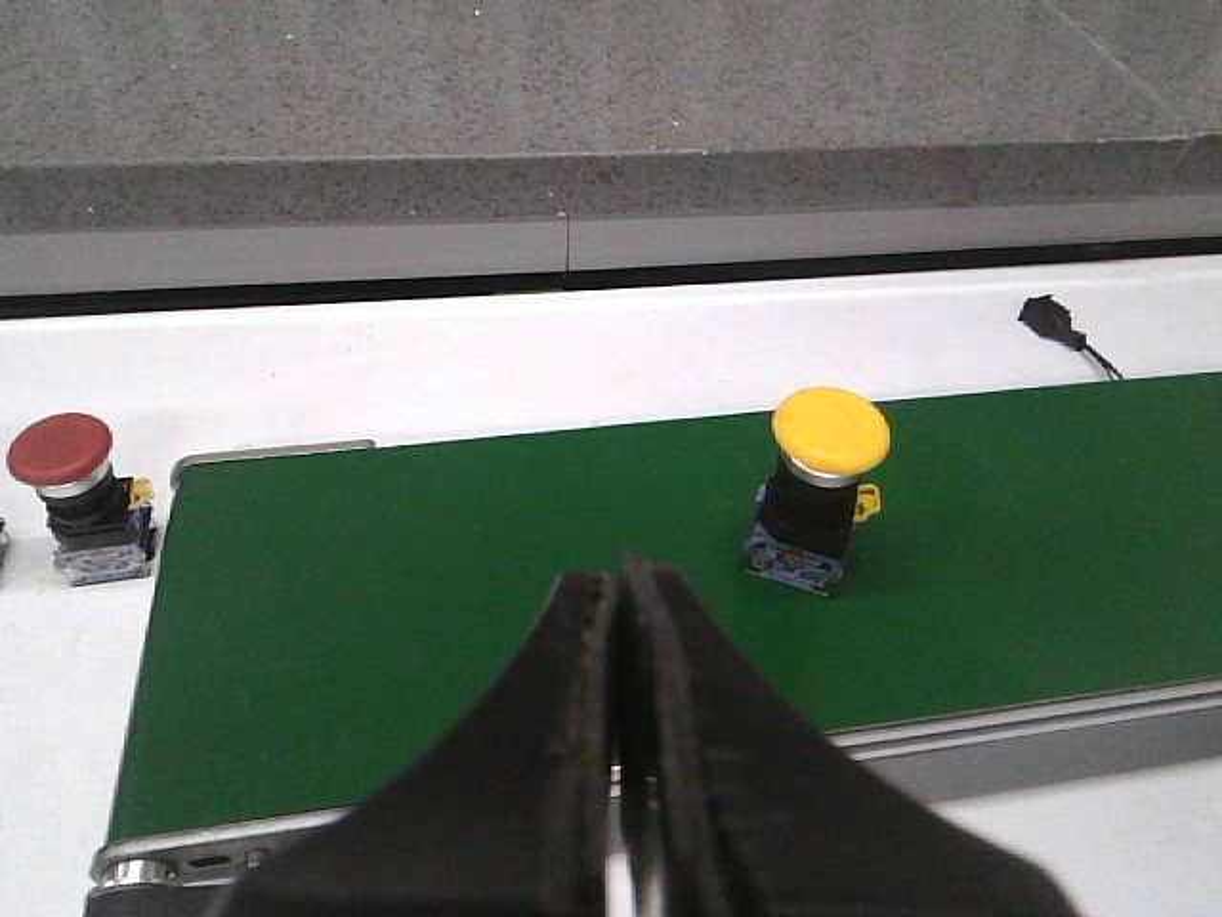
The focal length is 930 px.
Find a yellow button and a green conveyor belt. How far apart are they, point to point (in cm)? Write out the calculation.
Yellow button: at (829, 428), depth ≈ 30.7 cm
Green conveyor belt: at (346, 597), depth ≈ 33.9 cm
Difference across the image ≈ 17.8 cm
Depth difference = 33.9 − 30.7 = 3.2 cm
Total distance = √(difference across the image² + depth difference²) = √(17.8² + 3.2²) = 18.1 cm
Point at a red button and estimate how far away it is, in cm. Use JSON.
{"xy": [62, 449], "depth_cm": 37.5}
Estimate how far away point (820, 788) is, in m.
0.069
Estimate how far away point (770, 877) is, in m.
0.057
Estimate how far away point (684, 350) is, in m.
0.548
